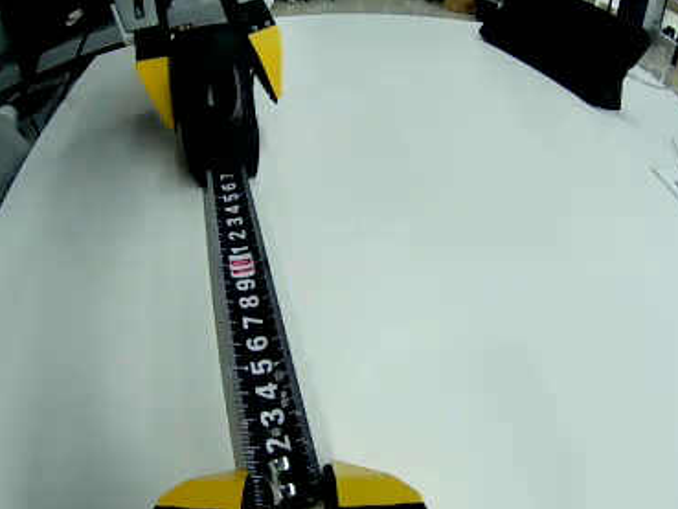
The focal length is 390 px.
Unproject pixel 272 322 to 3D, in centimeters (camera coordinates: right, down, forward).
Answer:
(-2.6, 2.7, 15.0)

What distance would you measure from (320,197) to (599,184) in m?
0.229

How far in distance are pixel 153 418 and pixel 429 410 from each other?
0.107 m

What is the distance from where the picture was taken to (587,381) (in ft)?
0.492

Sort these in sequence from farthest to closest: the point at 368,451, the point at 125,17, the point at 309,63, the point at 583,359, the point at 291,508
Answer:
1. the point at 309,63
2. the point at 125,17
3. the point at 583,359
4. the point at 368,451
5. the point at 291,508

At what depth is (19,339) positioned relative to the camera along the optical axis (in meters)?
0.142

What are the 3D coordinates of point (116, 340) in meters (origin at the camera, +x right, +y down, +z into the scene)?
(-0.097, 0.037, 0.149)

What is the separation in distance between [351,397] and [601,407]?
12.0cm

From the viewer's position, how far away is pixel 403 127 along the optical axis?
280 millimetres

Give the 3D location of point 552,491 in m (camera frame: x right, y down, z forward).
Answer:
(0.089, 0.089, 0.117)

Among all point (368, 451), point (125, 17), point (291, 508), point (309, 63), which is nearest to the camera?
point (291, 508)

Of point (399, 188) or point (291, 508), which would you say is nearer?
point (291, 508)

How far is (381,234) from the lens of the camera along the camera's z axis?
201mm

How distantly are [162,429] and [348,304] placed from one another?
94 mm

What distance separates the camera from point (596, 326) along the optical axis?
6.74 inches

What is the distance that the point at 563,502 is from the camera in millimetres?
113

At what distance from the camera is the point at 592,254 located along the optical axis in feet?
0.677

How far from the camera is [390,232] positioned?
202mm

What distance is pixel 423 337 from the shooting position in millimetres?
162

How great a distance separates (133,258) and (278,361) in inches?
3.95

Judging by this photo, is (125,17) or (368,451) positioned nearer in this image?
(368,451)

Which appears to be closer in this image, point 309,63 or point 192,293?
point 192,293

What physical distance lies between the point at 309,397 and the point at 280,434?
0.84 inches
